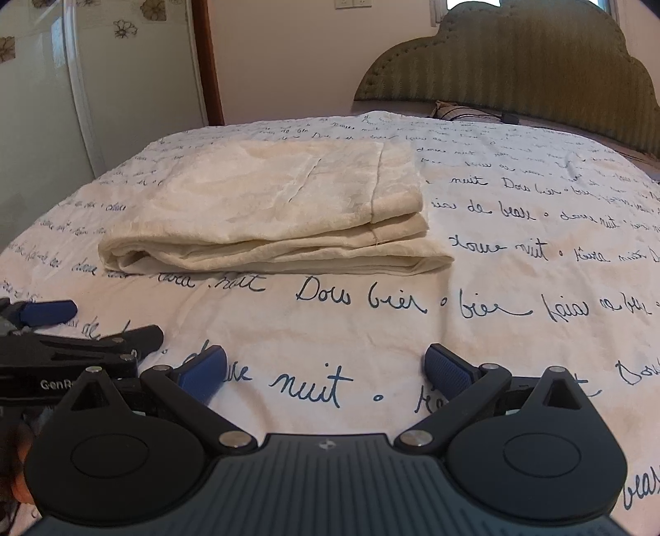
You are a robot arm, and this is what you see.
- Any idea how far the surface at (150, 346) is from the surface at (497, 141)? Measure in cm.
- about 60.1 cm
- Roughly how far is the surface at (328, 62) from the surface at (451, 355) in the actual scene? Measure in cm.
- about 150.4 cm
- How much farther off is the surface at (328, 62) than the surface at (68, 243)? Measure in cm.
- about 91.4 cm
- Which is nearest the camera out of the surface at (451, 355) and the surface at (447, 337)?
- the surface at (451, 355)
